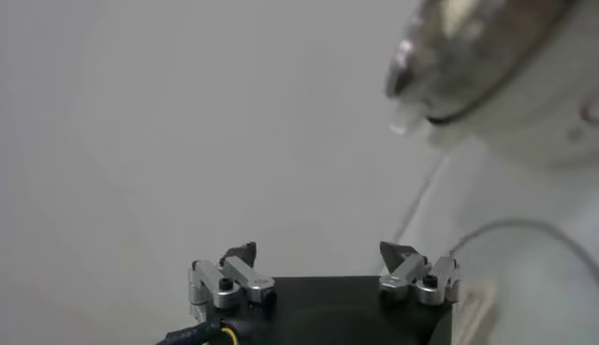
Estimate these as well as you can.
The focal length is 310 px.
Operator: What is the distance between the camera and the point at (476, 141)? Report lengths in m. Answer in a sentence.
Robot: From where the picture was taken, the point at (476, 141) is about 0.572 meters away.
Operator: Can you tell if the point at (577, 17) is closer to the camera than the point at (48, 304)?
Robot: Yes
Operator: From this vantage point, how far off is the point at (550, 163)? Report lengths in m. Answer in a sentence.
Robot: The z-distance from the camera to the point at (550, 163) is 0.365 meters.
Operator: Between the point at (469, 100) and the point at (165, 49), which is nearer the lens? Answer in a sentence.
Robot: Checking the point at (165, 49) against the point at (469, 100), the one with less depth is the point at (469, 100).
